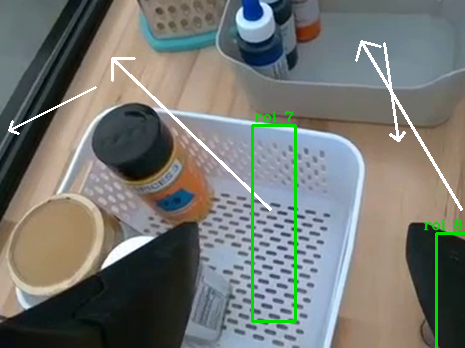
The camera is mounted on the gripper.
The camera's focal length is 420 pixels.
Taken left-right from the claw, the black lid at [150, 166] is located 8.3 centimetres left.
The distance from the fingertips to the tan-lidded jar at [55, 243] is 17.5 centimetres.
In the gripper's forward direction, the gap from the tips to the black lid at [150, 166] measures 14.7 centimetres.
